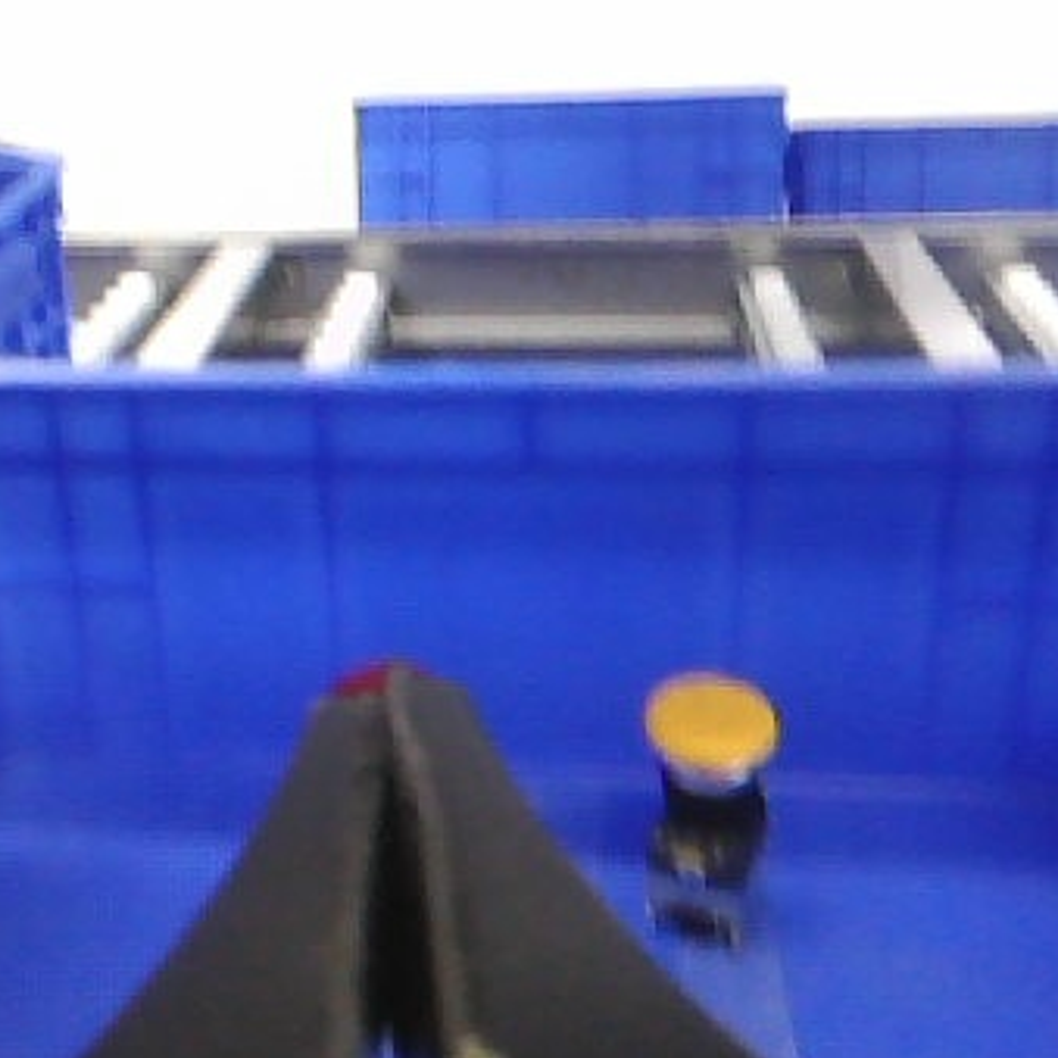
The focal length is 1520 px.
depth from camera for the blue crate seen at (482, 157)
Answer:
122.1 cm from the camera.
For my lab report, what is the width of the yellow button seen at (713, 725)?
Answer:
About 3.7 cm.
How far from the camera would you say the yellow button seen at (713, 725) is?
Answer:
Close to 43.1 cm.
